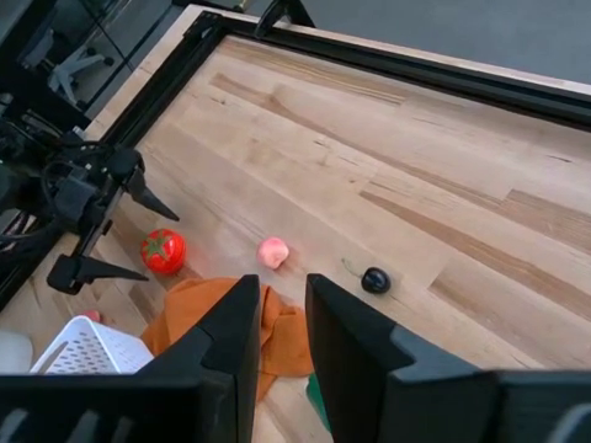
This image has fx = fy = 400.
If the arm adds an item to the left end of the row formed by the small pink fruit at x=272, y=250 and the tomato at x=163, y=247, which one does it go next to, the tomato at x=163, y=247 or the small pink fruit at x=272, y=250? the tomato
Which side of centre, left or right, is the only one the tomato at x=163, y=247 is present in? left
